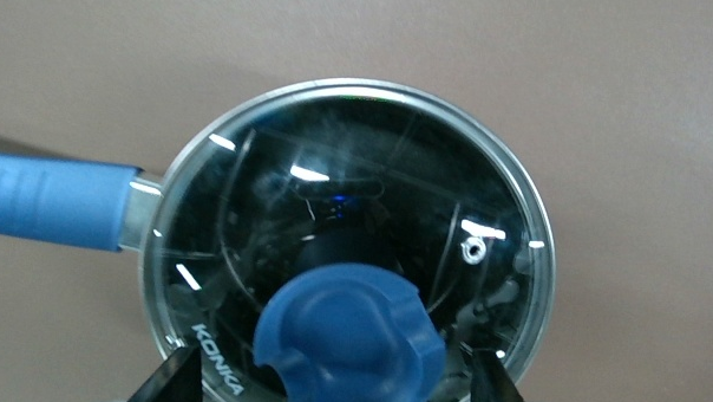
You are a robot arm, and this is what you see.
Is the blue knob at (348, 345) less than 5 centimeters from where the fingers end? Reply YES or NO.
YES.
